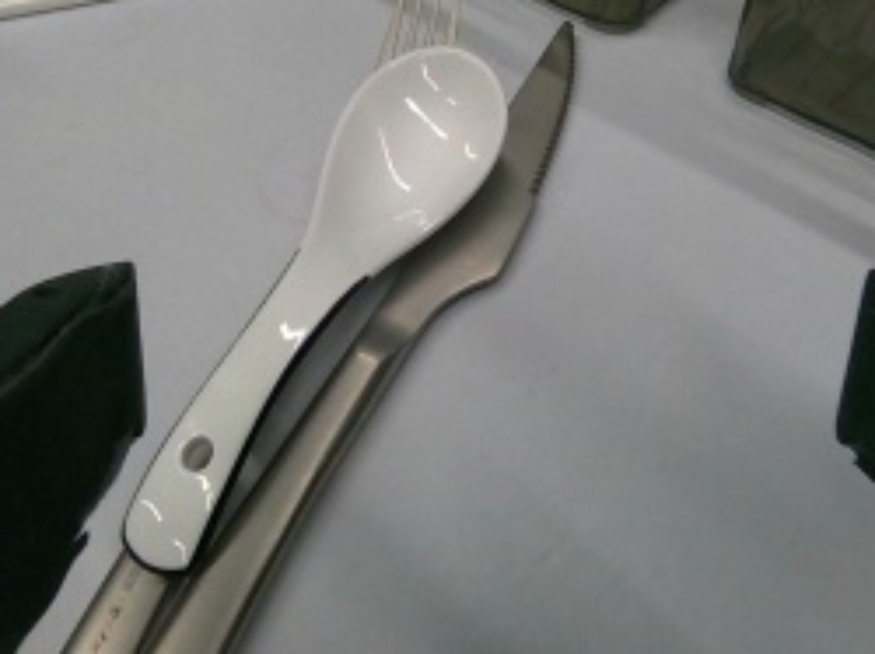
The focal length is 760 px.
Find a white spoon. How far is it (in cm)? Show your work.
Position in the image: (421, 131)
Edges: (128, 516), (477, 61)
Apparent size = √((477 − 128)² + (516 − 61)²) = 573 px
True size ≈ 12.9 cm
Distance from the camera = focal length × true size / apparent size = 760 × 12.9 / 573 = 17.1 cm
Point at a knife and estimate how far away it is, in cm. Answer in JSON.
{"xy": [187, 613], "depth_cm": 13.4}
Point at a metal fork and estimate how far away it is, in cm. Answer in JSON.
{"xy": [138, 592], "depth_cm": 13.7}
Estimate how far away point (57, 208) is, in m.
0.207
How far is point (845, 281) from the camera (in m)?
0.165
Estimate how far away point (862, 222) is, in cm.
17.5
